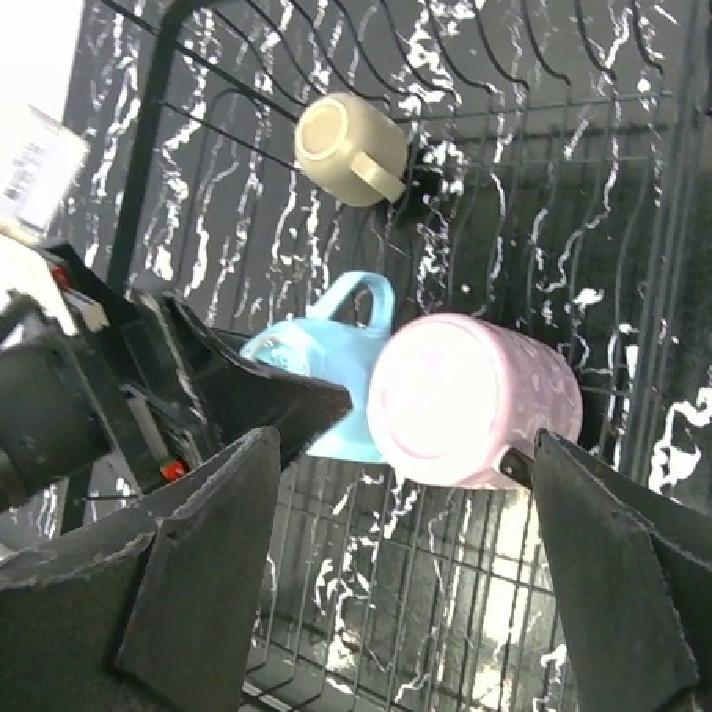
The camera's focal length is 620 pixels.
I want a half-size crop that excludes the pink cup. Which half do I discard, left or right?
Right.
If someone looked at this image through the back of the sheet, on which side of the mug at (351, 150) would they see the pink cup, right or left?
Left.
